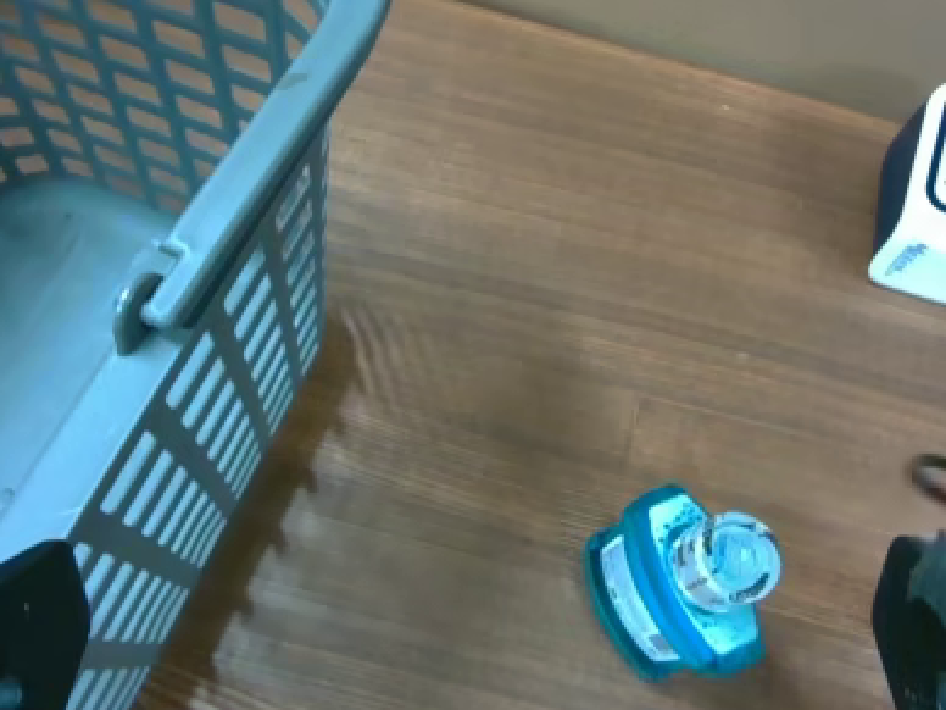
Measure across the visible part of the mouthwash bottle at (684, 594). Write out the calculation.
Physical span ≈ 7.3 cm
Endpoints: (677, 485), (690, 670)
Span in pixels = √((690 - 677)² + (670 - 485)²) = 185 px
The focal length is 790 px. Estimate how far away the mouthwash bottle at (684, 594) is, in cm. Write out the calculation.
Depth = focal length × physical span / span in pixels = 790 × 7.3 / 185 = 31.2 cm
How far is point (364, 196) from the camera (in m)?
0.544
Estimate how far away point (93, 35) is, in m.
0.366
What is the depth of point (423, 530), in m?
0.446
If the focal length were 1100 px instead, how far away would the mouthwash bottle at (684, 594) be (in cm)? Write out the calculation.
Depth = focal length × physical span / span in pixels = 1100 × 7.3 / 185 = 43.4 cm
